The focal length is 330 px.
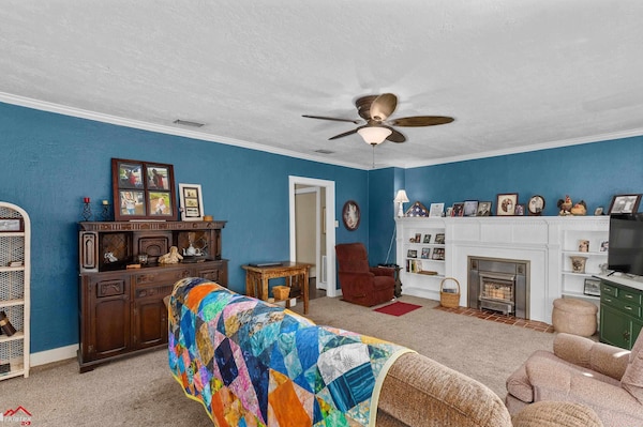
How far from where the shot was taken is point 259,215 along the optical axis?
492cm

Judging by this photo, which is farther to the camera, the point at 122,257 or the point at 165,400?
the point at 122,257

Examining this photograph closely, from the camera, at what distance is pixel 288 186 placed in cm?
530

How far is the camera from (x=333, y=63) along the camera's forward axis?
2349 millimetres

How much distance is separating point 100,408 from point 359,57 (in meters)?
3.16

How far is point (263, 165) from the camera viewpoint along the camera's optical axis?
496cm

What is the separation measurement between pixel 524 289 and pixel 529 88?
3.20 meters

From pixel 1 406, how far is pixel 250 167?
3.45 m

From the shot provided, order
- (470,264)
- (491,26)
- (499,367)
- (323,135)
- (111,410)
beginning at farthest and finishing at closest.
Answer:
1. (470,264)
2. (323,135)
3. (499,367)
4. (111,410)
5. (491,26)

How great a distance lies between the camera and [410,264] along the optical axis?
20.7ft

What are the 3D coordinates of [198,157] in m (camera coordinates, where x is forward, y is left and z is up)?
(4.26, 1.58, 0.71)

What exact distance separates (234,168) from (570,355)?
405 centimetres

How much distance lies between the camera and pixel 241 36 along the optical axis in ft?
6.65

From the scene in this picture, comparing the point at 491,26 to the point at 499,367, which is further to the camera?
the point at 499,367

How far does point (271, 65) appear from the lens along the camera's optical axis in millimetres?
2400

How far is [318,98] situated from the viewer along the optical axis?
301 centimetres

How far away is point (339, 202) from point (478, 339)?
10.6 feet

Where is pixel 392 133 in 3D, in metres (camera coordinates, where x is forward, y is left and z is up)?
(3.13, -0.67, 0.75)

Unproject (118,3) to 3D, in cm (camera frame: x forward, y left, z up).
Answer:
(172, 105, 108)

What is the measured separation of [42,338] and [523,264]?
594 cm

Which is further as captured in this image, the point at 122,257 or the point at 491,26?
the point at 122,257

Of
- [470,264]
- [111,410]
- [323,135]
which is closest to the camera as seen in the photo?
[111,410]

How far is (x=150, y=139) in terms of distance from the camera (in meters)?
3.86
